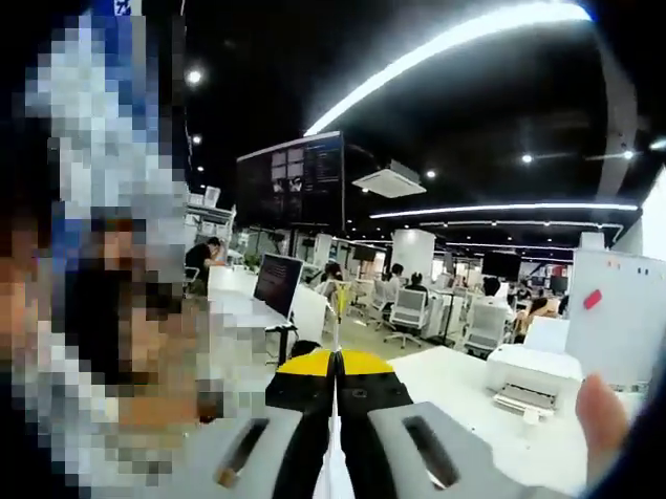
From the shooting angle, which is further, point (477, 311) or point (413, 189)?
point (413, 189)

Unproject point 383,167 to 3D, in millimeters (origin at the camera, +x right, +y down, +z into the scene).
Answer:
(729, -1199, 2990)

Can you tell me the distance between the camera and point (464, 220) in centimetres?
487.9

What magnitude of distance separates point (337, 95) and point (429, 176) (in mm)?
2119

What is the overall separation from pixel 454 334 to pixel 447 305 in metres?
0.64

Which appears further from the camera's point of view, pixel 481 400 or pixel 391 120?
pixel 391 120

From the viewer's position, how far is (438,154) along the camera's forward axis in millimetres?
2638

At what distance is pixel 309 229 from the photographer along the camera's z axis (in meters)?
0.81

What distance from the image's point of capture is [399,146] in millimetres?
2712

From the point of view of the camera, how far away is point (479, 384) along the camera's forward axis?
1.981 ft

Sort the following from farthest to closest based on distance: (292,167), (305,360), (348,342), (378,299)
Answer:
(378,299) > (348,342) > (292,167) > (305,360)

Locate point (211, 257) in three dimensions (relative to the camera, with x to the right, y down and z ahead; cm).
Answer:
(-202.1, 12.7, 326.7)

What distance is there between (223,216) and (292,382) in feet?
16.11

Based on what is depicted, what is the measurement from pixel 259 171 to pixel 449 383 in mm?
1189

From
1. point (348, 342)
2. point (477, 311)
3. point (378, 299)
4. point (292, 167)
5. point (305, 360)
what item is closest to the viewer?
point (305, 360)

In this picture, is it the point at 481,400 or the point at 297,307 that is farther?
the point at 297,307

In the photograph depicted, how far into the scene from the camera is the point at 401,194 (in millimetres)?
3670

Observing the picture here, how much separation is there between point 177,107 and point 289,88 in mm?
1670

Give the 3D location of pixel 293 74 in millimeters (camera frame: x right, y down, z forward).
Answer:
(-406, -1769, 1684)

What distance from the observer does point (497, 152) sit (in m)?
2.08

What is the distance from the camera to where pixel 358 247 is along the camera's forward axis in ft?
16.97

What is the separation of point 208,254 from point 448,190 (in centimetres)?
436.8

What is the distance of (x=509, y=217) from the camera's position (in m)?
3.89
